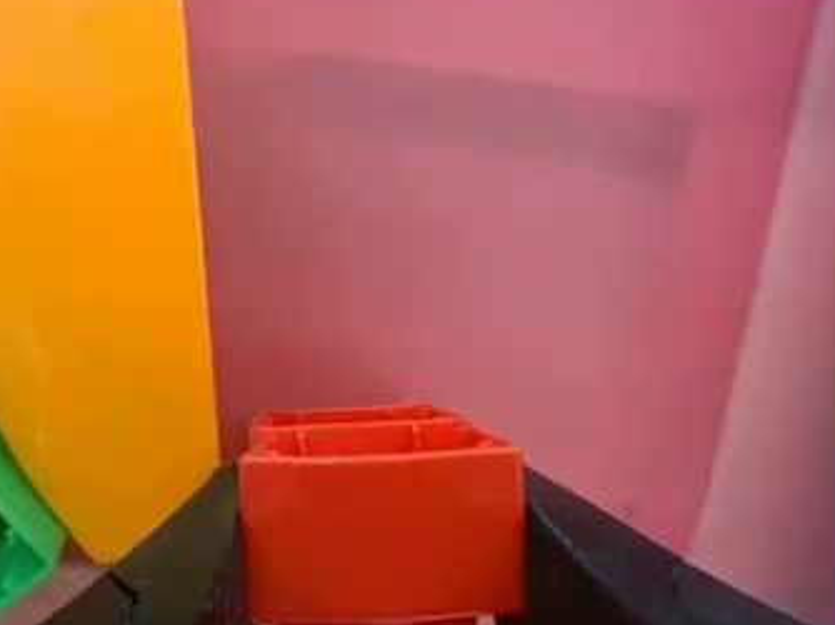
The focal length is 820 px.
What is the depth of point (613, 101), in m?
0.149
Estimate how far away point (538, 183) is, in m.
0.150
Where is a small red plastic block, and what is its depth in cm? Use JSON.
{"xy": [381, 491], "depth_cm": 8.6}
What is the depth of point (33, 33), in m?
0.092
